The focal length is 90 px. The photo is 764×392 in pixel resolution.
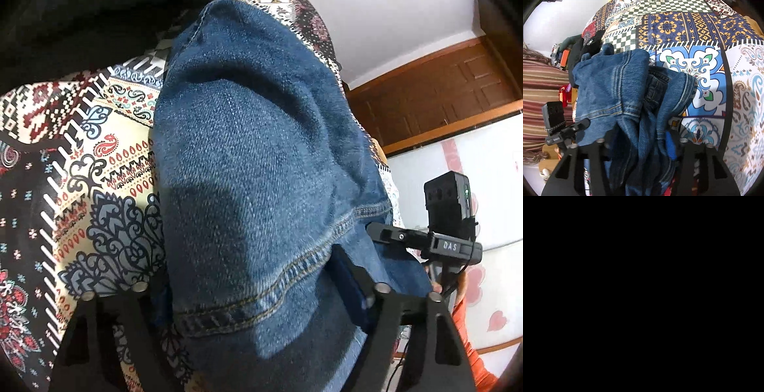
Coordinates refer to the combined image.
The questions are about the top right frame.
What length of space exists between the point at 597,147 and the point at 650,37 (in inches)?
7.77

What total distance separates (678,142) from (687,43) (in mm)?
146

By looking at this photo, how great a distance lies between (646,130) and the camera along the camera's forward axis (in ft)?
0.32

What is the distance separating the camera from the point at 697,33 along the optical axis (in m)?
0.11

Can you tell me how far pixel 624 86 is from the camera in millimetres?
102

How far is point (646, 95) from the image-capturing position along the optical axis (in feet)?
0.38

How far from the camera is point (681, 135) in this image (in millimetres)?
122

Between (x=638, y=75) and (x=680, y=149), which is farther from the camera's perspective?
(x=638, y=75)

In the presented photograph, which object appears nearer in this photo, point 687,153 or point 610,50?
point 687,153

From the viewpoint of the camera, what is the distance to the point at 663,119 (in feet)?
0.34

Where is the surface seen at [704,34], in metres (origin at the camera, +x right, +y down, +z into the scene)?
(0.107, -0.110, 0.099)

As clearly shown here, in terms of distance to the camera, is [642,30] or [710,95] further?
[642,30]

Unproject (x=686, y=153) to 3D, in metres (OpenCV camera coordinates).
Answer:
(0.034, 0.040, 0.055)

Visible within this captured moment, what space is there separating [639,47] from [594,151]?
188mm

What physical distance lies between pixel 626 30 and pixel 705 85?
8.06 inches

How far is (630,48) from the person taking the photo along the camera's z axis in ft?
0.58

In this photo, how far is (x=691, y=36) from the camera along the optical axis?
0.373 feet
